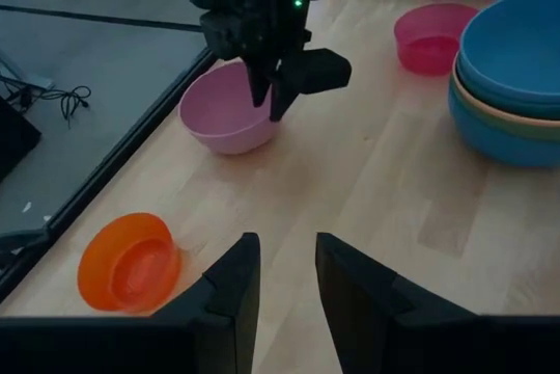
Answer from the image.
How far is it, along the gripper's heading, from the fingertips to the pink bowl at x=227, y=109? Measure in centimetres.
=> Measured along the approach axis, the fingertips are short of the pink bowl at x=227, y=109 by 41.9 cm.
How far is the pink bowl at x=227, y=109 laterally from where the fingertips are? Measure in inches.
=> With respect to the gripper tips, the lateral displacement of the pink bowl at x=227, y=109 is 2.4 in to the left.
